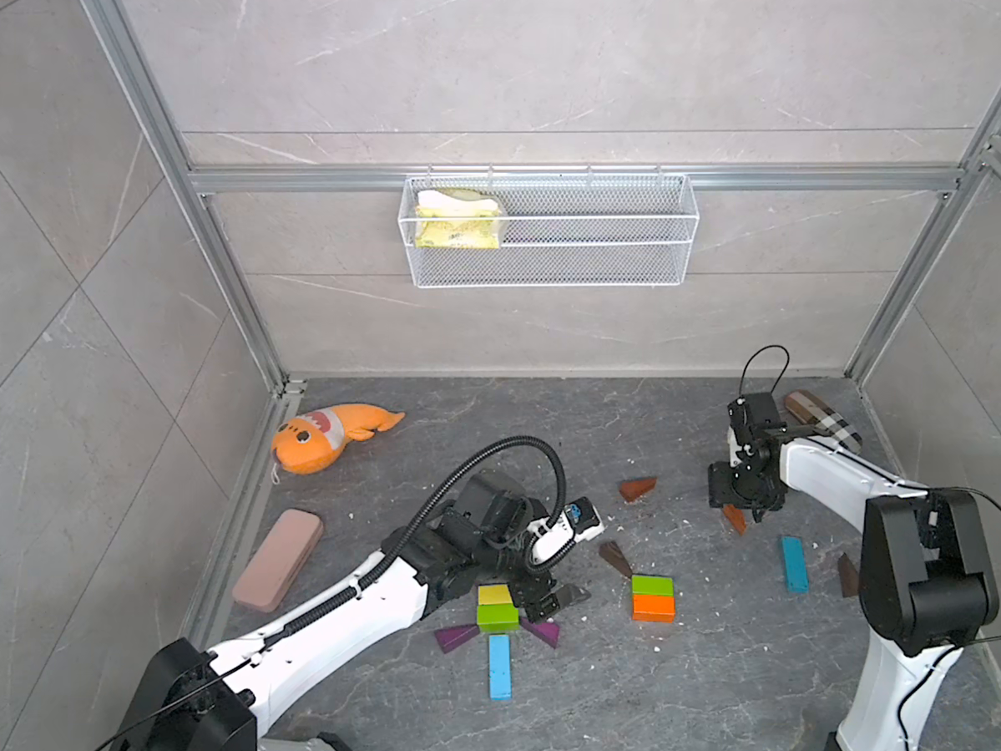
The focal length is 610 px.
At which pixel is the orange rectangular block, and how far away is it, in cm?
(649, 608), 89.7 cm
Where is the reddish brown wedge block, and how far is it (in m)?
(632, 489), 1.040 m
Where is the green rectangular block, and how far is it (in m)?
(489, 616), 0.889 m
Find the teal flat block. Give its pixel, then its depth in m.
(796, 557), 0.965 m
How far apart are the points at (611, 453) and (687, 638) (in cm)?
35.1
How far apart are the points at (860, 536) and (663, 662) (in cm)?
40.9
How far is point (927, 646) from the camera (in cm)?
55.5
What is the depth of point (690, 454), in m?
1.106
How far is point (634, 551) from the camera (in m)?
0.982
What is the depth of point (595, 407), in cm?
118.4
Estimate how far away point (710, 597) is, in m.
0.936
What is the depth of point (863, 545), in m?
0.565
